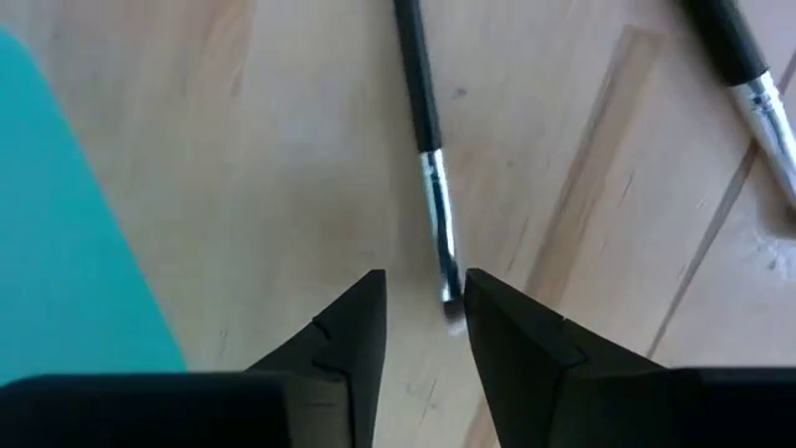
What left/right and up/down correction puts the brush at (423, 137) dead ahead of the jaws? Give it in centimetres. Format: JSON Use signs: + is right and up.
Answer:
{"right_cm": 0, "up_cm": 4}
